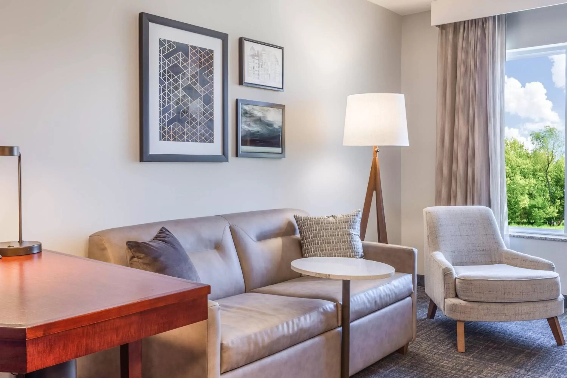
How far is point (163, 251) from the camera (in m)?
2.111
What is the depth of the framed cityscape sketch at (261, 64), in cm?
337.6
